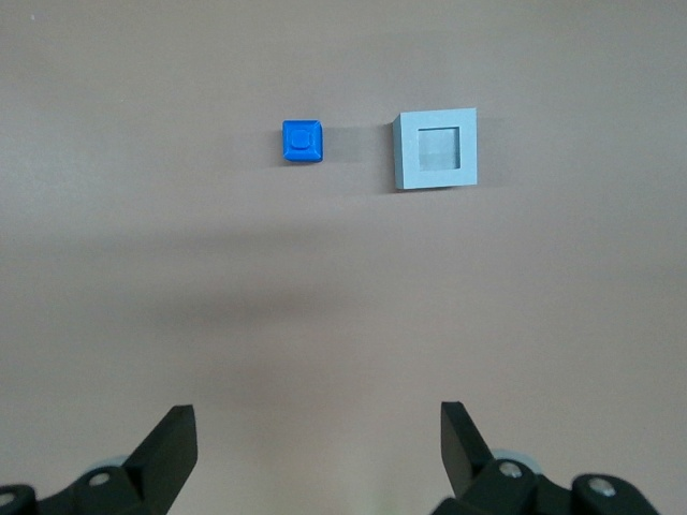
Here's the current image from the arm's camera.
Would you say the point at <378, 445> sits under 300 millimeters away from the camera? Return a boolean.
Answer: False
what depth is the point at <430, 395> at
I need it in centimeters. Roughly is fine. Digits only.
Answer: 62
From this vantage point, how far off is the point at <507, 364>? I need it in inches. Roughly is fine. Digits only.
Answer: 24
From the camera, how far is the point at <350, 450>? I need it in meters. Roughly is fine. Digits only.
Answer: 0.63
